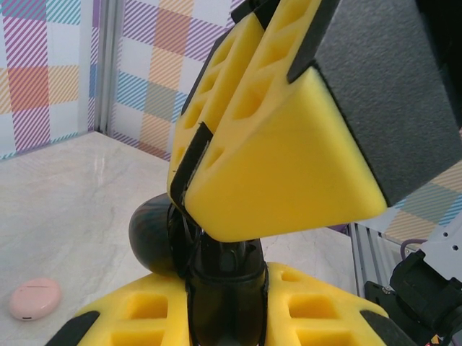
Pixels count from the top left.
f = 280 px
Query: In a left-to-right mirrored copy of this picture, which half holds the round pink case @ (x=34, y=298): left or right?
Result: right
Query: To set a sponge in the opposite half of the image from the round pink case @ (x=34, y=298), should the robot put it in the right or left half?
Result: right
